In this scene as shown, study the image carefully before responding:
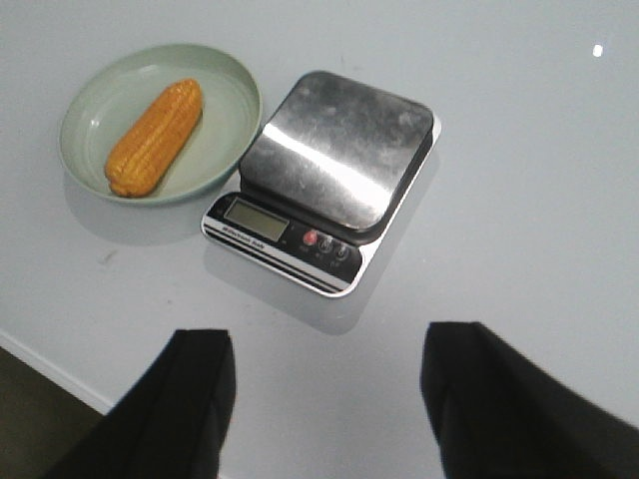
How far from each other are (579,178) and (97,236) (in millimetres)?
436

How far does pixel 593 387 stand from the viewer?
35.2 centimetres

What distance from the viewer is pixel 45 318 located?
0.41 m

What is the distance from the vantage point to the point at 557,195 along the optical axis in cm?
43.5

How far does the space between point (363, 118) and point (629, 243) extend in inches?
9.62

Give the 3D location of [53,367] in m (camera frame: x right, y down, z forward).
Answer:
(-0.206, 0.110, 0.389)

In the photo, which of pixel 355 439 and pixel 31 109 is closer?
pixel 355 439

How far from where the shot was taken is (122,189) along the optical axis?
1.415ft

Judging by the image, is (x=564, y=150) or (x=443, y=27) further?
(x=443, y=27)

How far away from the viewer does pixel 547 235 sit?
41.6 cm

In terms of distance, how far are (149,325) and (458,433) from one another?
0.35m

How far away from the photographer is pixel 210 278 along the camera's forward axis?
1.370 ft

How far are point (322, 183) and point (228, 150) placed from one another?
0.379ft

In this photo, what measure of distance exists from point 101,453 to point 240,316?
0.33 m

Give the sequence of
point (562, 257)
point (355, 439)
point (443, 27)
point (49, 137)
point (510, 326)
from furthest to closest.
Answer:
point (443, 27) > point (49, 137) > point (562, 257) > point (510, 326) > point (355, 439)

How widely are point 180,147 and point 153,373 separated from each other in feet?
1.33

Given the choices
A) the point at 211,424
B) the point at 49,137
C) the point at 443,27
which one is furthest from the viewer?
the point at 443,27

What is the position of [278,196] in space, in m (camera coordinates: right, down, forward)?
(-0.032, -0.027, 0.414)

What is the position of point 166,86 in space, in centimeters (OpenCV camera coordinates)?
(-16.0, -15.1, 52.6)

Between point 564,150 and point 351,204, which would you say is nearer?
point 351,204

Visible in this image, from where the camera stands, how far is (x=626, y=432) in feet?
0.24

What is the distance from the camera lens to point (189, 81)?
0.48 metres

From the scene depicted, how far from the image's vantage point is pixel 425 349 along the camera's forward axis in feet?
0.36
